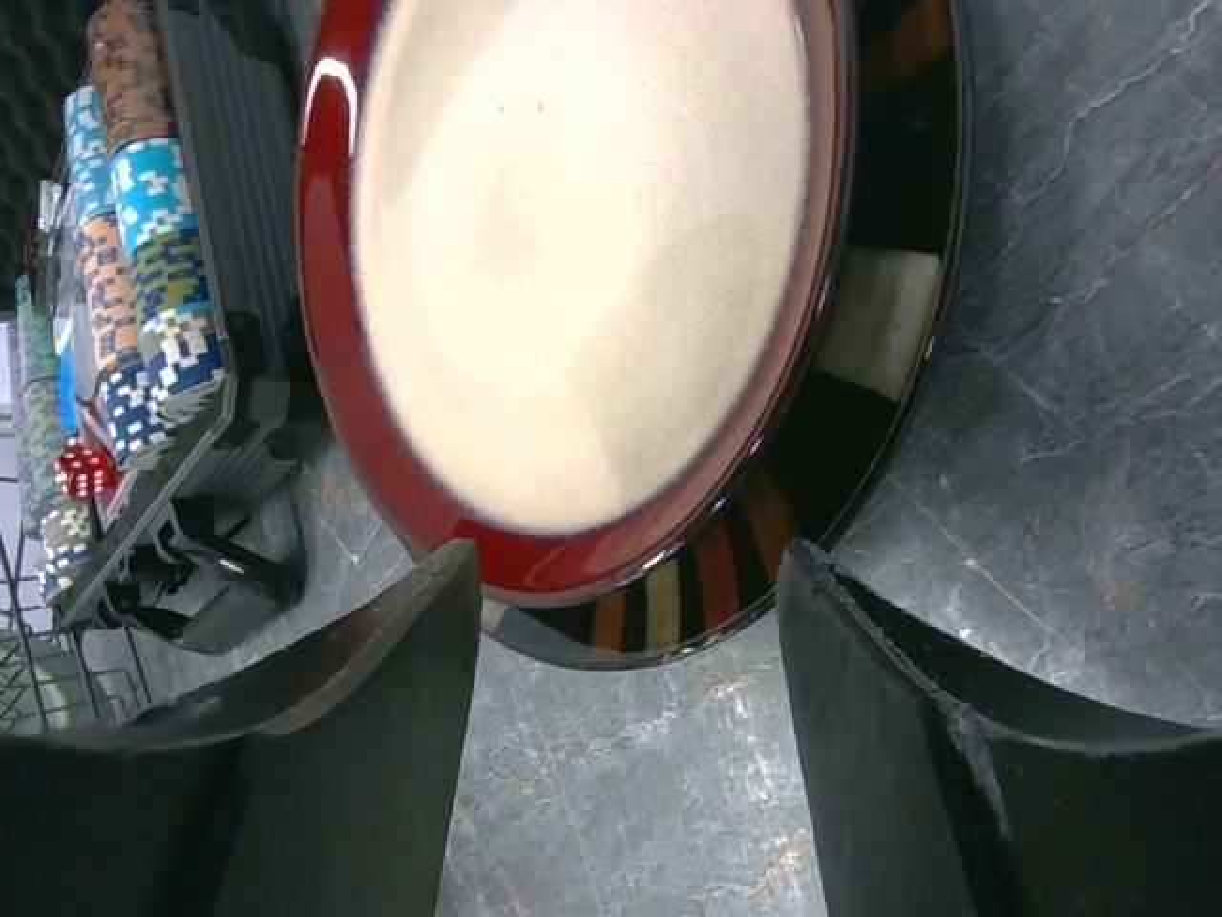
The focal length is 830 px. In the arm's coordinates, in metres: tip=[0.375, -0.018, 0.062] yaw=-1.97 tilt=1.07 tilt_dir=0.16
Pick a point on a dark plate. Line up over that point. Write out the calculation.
Dark plate: pixel (699, 597)
Where the gripper would land: (704, 541)
Offset right in the image ≈ -0.011 m
Offset up in the image ≈ -0.015 m
Image right, in the arm's axes = (cos(yaw), sin(yaw)) = (cos(-1.97), sin(-1.97)) = (-0.389, -0.921)
Image up, in the arm's axes = (-sin(yaw), cos(yaw)) = (0.921, -0.389)
Move = offset right * image right + offset up * image up = -0.011 * (-0.389, -0.921) + (-0.015) * (0.921, -0.389) = (-0.010, 0.016) m
Goal = tip + move = (0.375, -0.018) + (-0.010, 0.016) = (0.365, -0.002) m
Distance to move = sqrt((-0.010)^2 + 0.016^2) = 0.019 m
Lined up before moving (within 0.02 m)? 0.019 < 0.02, so yes
